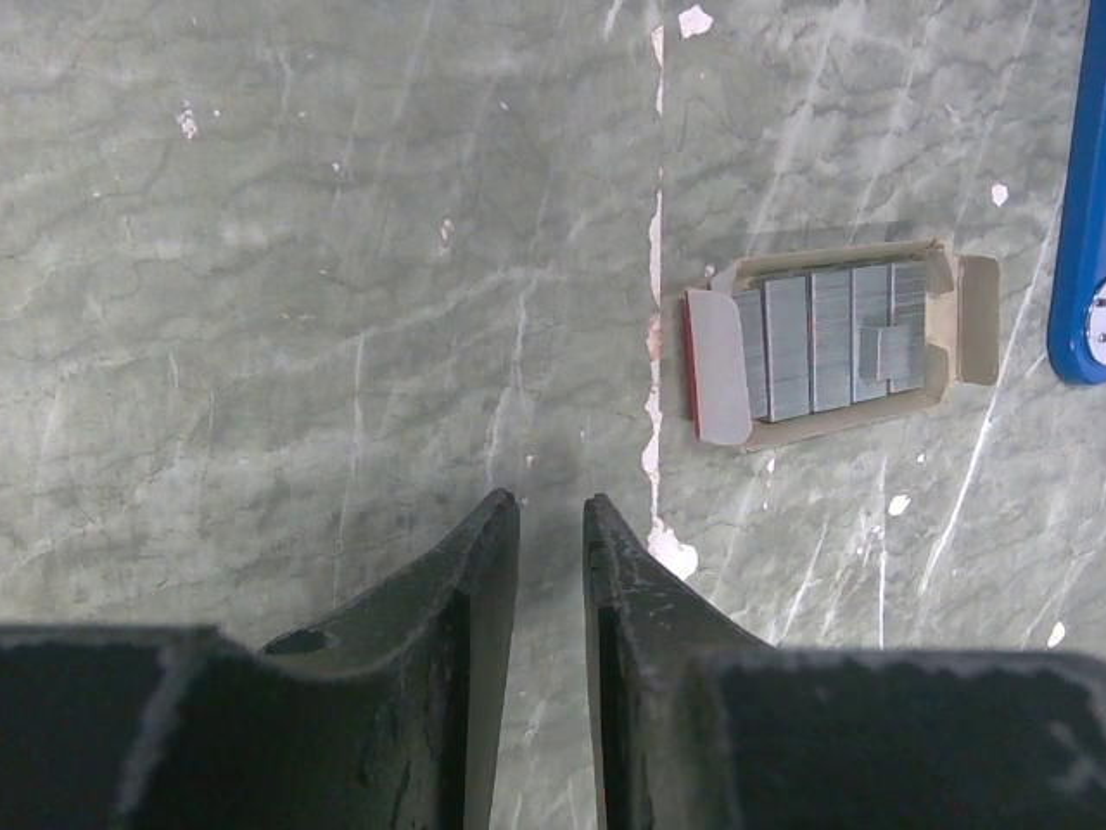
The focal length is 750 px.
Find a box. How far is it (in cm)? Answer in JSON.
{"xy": [959, 275], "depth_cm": 19.8}
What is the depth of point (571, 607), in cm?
17.3
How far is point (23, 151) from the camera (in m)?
0.115
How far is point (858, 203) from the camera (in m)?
0.192
